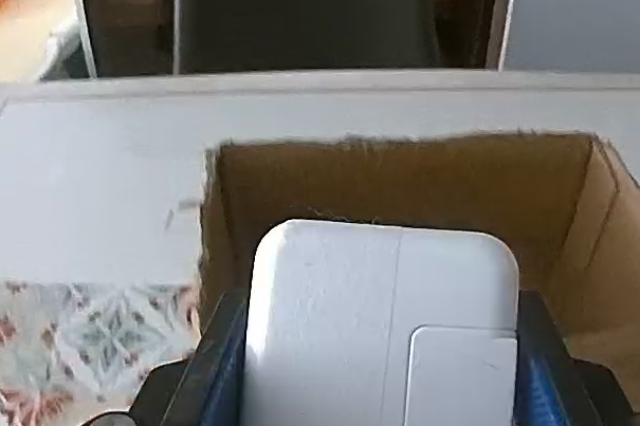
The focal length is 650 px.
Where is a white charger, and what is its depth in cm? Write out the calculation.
Pixel: (377, 333)
Edge pixels: (246, 347), (515, 367)
Size in the image = sqrt((515 - 246)^2 + (367 - 347)^2) = 270 px
Actual size: about 3.9 cm
Depth = focal length * actual size / size in the image = 650 * 3.9 / 270 = 9.4 cm
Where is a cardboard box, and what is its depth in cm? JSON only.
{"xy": [559, 200], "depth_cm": 39.4}
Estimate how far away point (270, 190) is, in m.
0.36
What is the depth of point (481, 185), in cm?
38.0
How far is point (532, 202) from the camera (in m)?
0.39
